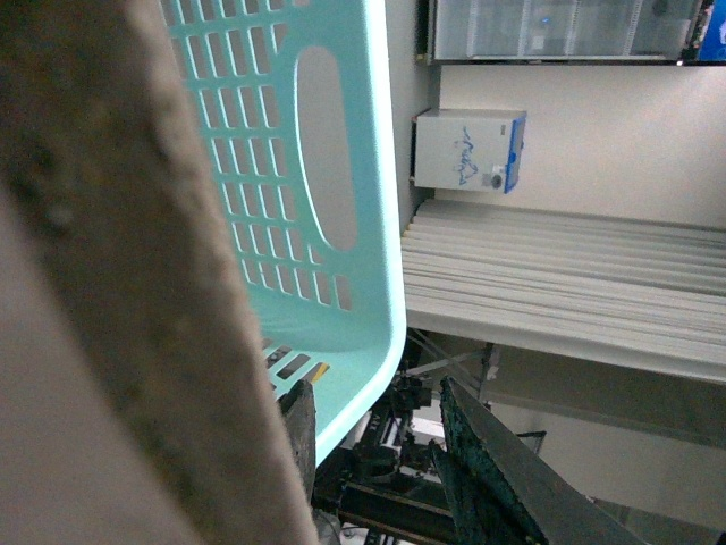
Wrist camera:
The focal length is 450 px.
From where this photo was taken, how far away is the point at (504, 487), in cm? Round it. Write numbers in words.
seven centimetres
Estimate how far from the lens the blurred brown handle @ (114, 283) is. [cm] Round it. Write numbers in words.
six centimetres
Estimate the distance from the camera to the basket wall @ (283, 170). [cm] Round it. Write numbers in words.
twenty-six centimetres
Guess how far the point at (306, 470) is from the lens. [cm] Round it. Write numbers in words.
eight centimetres
